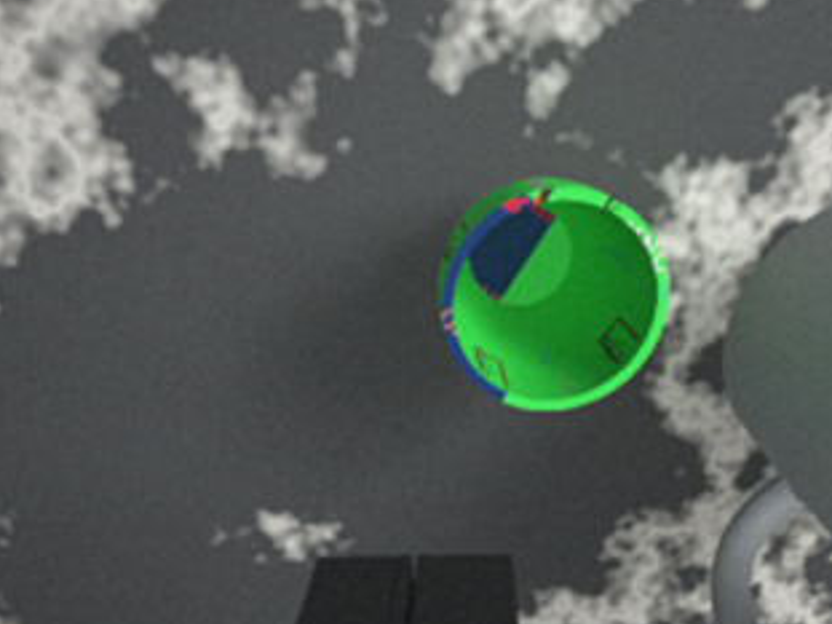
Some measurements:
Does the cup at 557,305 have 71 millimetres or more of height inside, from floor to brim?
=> No
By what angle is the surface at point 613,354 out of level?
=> 87 deg
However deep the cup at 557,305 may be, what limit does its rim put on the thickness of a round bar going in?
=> 41 millimetres
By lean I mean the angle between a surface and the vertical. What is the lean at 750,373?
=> 4 deg
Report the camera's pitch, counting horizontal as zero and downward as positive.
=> 72 deg
